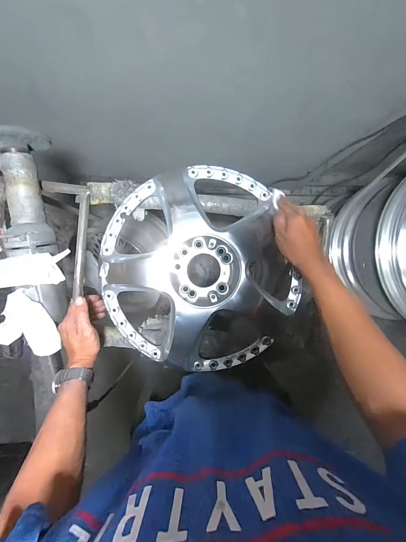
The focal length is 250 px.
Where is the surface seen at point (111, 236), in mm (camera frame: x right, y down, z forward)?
(-192, -72, 531)

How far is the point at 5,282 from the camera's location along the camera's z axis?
475mm

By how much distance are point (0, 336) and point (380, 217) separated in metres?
0.932

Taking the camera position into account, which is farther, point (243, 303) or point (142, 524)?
point (243, 303)

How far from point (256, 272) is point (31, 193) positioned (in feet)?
2.460

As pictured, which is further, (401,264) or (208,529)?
(401,264)

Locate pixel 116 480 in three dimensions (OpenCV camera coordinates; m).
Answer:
(-0.108, 0.263, 0.317)

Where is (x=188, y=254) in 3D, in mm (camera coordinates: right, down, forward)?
(-32, -36, 540)

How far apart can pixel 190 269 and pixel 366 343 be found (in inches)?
25.23

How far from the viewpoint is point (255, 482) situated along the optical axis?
0.751 ft

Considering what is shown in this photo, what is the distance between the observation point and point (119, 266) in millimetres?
560

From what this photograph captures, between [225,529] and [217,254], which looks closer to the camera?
[225,529]

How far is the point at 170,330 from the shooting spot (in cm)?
51.2

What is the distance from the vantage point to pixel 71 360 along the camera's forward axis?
0.468m

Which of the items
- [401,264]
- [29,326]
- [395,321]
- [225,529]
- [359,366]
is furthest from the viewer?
[395,321]

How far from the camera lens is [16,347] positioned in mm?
544

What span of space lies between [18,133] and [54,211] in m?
0.832

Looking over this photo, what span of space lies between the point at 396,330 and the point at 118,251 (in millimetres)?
910

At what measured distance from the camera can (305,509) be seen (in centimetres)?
19.3

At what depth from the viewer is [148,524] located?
203mm

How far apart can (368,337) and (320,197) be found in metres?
0.955

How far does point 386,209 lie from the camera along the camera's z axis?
2.154ft

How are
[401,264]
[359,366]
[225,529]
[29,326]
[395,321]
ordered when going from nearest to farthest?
[225,529]
[359,366]
[29,326]
[401,264]
[395,321]
